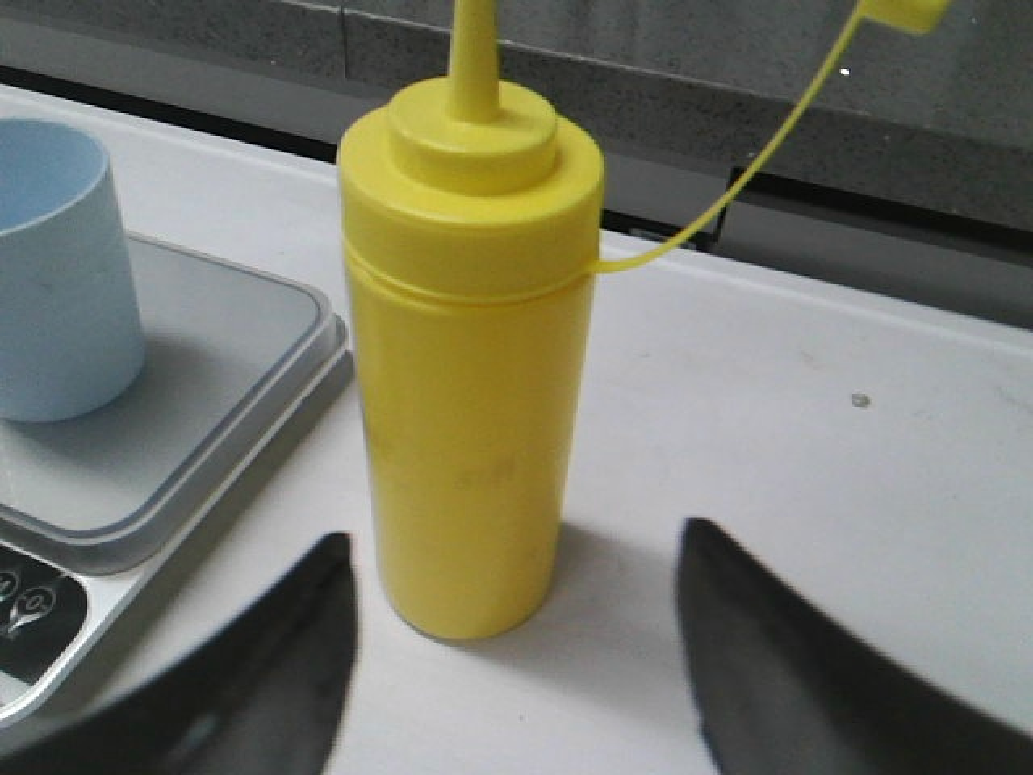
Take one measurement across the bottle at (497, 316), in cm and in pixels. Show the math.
True size ≈ 5.8 cm
Edge pixels: (351, 327), (590, 310)
Size in the image = √((590 - 351)² + (327 - 310)²) = 240 px
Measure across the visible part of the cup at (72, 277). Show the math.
True size ≈ 9.6 cm
Edge pixels: (72, 128), (72, 415)
Size in the image = 415 - 128 = 287 px
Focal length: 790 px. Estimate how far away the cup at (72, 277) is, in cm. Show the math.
Distance = focal length · true size / size in the image = 790 · 9.6 / 287 = 26.4 cm
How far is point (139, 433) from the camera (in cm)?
27.9
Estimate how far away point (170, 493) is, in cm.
26.3
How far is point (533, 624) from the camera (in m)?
0.27
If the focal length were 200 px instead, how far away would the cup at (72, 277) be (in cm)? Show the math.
Distance = focal length · true size / size in the image = 200 · 9.6 / 287 = 6.7 cm
